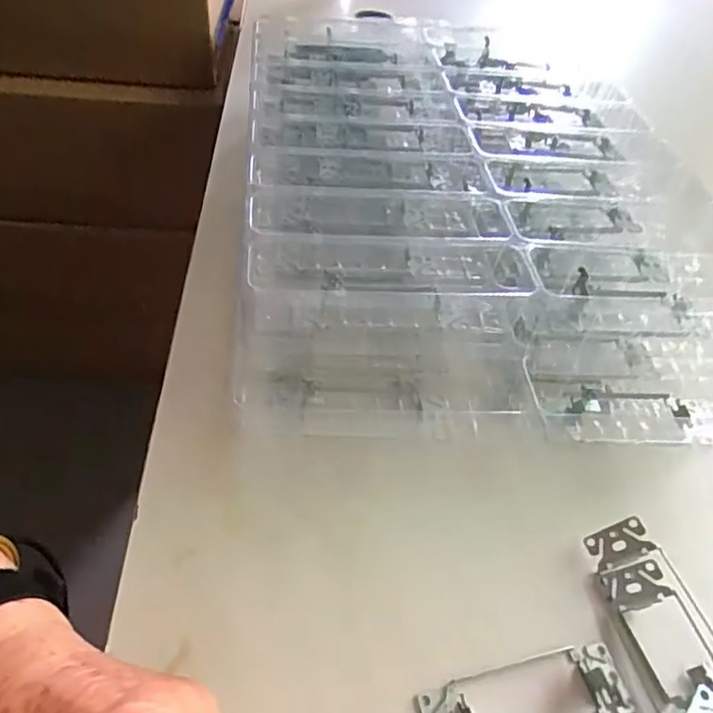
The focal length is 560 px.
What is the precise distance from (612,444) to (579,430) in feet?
0.07

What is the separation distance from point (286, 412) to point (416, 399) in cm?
8.1

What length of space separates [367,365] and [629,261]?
0.644ft

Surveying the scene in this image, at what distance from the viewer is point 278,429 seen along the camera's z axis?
0.34m

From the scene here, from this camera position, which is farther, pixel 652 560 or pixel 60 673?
pixel 652 560

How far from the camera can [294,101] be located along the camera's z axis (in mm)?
525

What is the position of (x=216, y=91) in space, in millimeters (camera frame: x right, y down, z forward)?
(-223, -420, 911)

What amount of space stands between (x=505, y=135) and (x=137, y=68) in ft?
2.28

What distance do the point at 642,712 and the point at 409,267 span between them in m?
0.28

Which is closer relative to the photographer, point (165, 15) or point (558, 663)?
point (558, 663)

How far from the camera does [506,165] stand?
1.468 ft

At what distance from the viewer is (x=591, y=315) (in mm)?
359

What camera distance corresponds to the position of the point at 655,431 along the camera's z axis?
1.127 feet

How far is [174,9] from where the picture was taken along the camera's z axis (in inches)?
29.44

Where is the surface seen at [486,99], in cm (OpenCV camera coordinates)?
(11.7, -23.0, 52.8)

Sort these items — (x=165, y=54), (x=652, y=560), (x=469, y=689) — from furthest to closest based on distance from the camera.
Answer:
(x=165, y=54)
(x=652, y=560)
(x=469, y=689)

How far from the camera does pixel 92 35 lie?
2.683ft

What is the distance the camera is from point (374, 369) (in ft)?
1.14

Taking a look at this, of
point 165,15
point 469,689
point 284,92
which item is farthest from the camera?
point 165,15

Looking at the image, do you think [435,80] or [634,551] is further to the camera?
[435,80]

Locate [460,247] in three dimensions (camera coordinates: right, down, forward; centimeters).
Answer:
(6.6, -6.9, 36.8)

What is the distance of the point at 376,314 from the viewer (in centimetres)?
33.5

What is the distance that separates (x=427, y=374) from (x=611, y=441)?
0.12m
